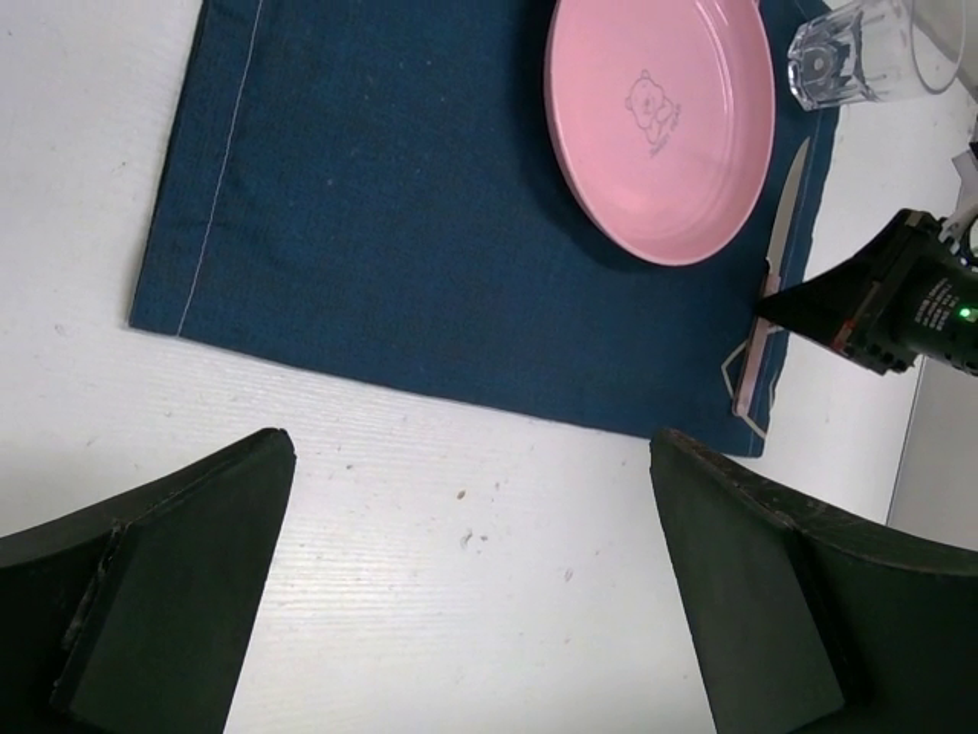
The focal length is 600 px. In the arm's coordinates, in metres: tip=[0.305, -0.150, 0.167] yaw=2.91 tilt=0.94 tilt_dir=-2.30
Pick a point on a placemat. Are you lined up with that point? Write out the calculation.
Placemat: at (369, 220)
Spot straight below the gripper: (294, 383)
Offset right in the picture: about 0.036 m
Offset up in the picture: about 0.076 m
Picture right, in the arm's axes = (cos(yaw), sin(yaw)) = (cos(2.91), sin(2.91)) = (-0.973, 0.230)
Picture up, in the arm's axes = (-sin(yaw), cos(yaw)) = (-0.230, -0.973)
Move = offset right * picture right + offset up * picture up = 0.036 * (-0.973, 0.230) + 0.076 * (-0.230, -0.973) = (-0.053, -0.066) m
New position = tip + move = (0.305, -0.150) + (-0.053, -0.066) = (0.252, -0.216) m
Distance to move = sqrt((-0.053)^2 + (-0.066)^2) = 0.085 m
Lined up (within 0.02 m)? 0.085 >= 0.02, so no
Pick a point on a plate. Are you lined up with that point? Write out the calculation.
Plate: at (660, 84)
Spot straight below the gripper: (294, 383)
Offset right in the picture: about 0.232 m
Offset up in the picture: about 0.177 m
Picture right, in the arm's axes = (cos(yaw), sin(yaw)) = (cos(2.91), sin(2.91)) = (-0.973, 0.230)
Picture up, in the arm's axes = (-sin(yaw), cos(yaw)) = (-0.230, -0.973)
Move = offset right * picture right + offset up * picture up = 0.232 * (-0.973, 0.230) + 0.177 * (-0.230, -0.973) = (-0.266, -0.119) m
New position = tip + move = (0.305, -0.150) + (-0.266, -0.119) = (0.039, -0.269) m
Distance to move = sqrt((-0.266)^2 + (-0.119)^2) = 0.291 m
Lined up (within 0.02 m)? 0.291 >= 0.02, so no
